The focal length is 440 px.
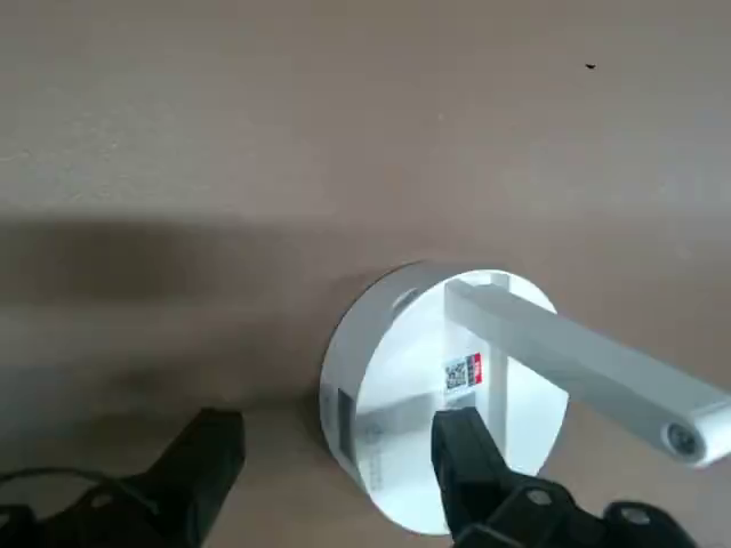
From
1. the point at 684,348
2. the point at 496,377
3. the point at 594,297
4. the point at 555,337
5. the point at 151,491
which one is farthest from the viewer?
the point at 684,348

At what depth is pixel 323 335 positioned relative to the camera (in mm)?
192

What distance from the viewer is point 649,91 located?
10.75 inches

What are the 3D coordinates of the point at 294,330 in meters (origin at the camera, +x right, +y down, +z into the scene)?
(-0.031, 0.022, 0.186)

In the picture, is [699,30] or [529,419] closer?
[529,419]

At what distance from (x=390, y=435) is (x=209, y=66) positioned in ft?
0.501

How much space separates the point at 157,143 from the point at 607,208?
24.7cm

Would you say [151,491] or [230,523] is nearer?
[151,491]

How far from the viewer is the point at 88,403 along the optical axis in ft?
0.505

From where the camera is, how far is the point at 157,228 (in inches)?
6.20

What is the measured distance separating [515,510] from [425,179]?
150 mm

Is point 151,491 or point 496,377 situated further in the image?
point 496,377

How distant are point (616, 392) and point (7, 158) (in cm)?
18.9

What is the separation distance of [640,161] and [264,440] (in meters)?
0.274

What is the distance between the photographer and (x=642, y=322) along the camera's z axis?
298mm

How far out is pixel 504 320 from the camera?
0.481 ft

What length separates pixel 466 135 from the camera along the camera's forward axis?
214mm

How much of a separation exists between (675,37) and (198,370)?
0.339 m

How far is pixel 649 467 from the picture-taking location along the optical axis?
1.063 ft

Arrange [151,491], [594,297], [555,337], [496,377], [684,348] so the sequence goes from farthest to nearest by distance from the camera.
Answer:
[684,348]
[594,297]
[496,377]
[555,337]
[151,491]

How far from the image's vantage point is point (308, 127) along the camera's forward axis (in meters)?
0.178

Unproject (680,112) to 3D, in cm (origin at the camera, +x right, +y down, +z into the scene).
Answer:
(20.6, -11.0, 29.0)

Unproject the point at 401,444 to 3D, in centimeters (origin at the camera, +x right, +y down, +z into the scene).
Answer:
(1.3, 6.5, 17.3)
